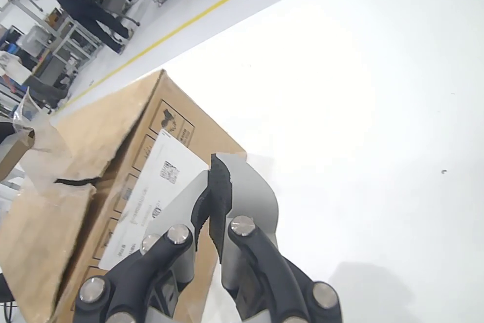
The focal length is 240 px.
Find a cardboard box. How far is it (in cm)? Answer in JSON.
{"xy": [52, 239], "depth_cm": 19.9}
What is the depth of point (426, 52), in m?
0.231
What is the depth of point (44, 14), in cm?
461.6
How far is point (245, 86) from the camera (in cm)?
39.6
